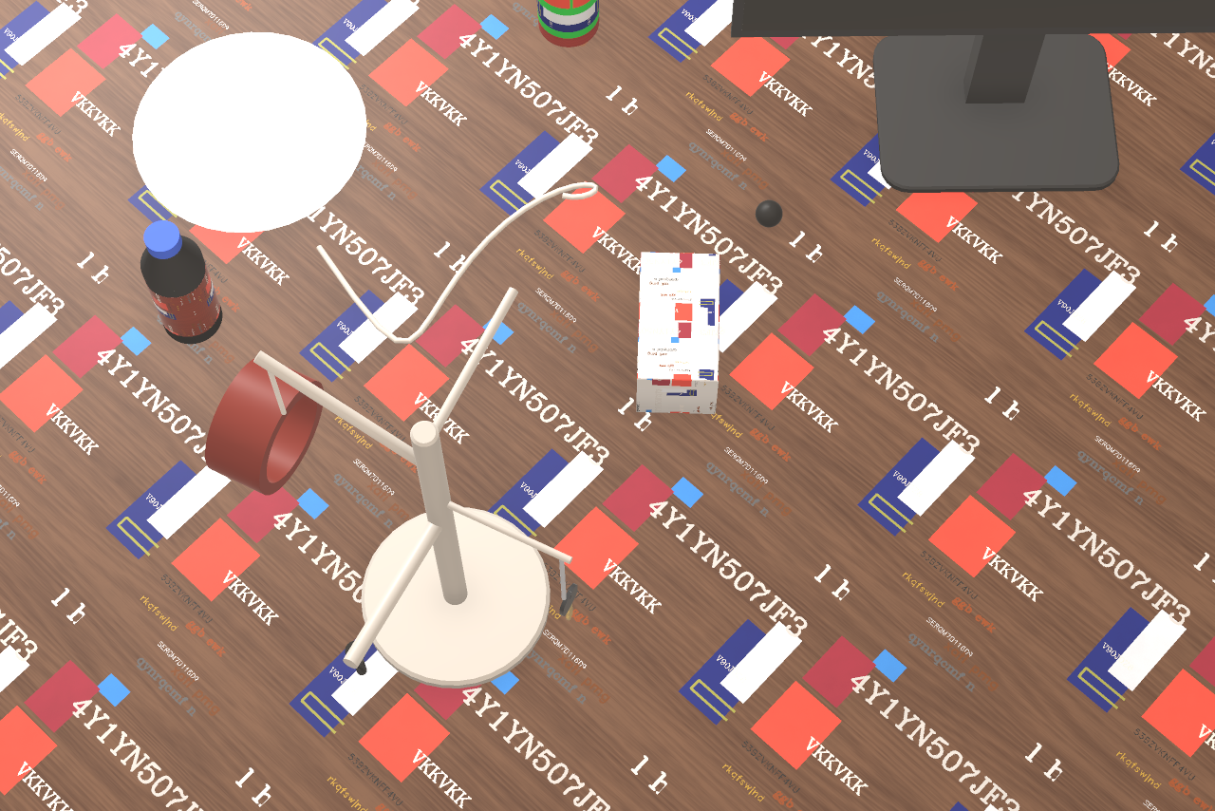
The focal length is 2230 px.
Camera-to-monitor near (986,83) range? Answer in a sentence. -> The camera is separated from the monitor near (986,83) by 2.05 m.
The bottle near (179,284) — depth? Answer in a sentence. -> The bottle near (179,284) appears at a camera distance of 1.89 m.
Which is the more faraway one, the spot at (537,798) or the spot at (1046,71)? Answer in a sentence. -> Of the spot at (537,798) and the spot at (1046,71), the one farther from the camera is the spot at (1046,71).
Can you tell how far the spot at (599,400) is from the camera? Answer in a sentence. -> The spot at (599,400) has a depth from the camera of 1.97 m.
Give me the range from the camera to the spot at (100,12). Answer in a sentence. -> Along the camera's viewing axis, the spot at (100,12) is 2.14 m out.
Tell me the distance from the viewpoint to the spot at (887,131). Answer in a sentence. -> From where the picture was taken, the spot at (887,131) is about 2.07 m away.
